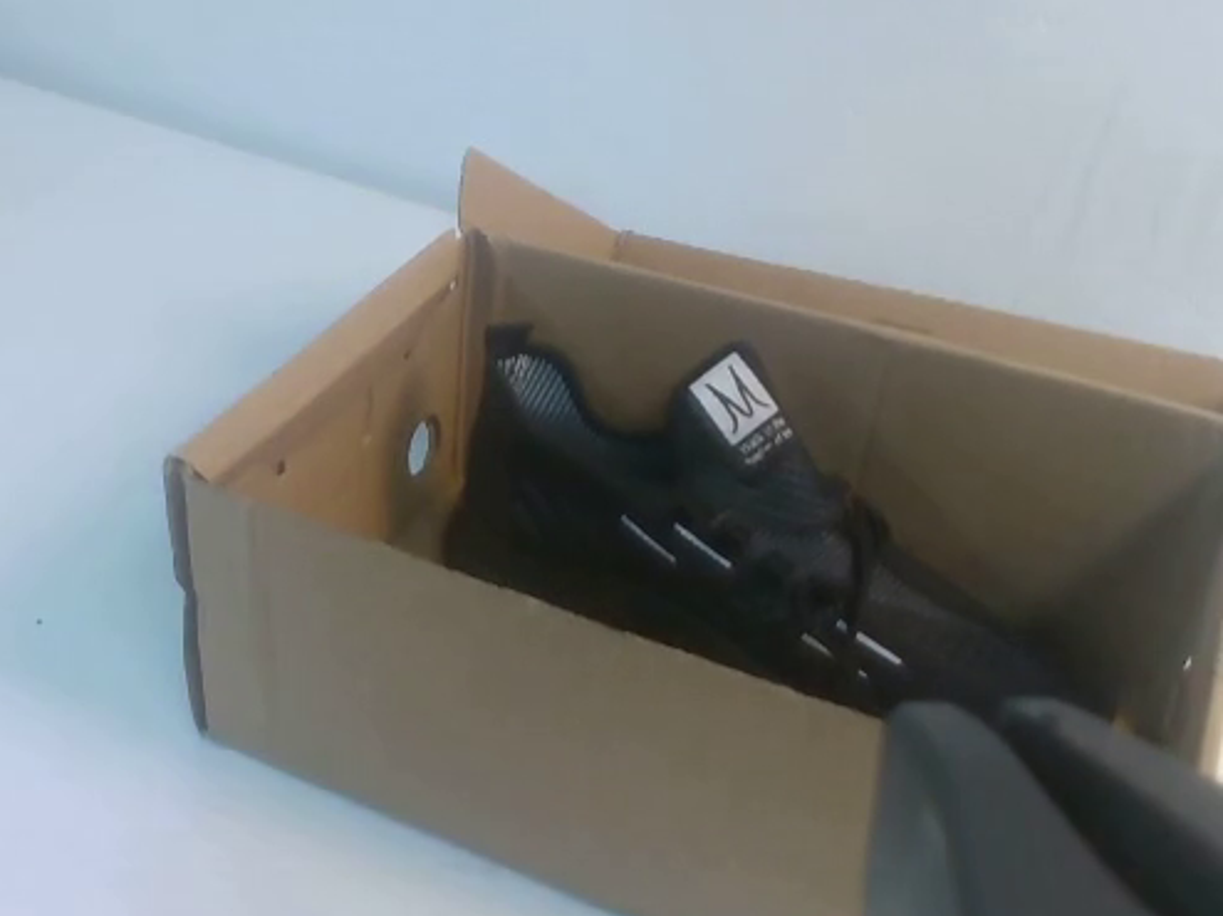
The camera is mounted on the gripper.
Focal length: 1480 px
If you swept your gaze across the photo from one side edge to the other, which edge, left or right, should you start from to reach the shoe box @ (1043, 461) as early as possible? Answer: right
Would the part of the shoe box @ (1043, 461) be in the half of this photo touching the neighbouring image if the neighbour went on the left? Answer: no
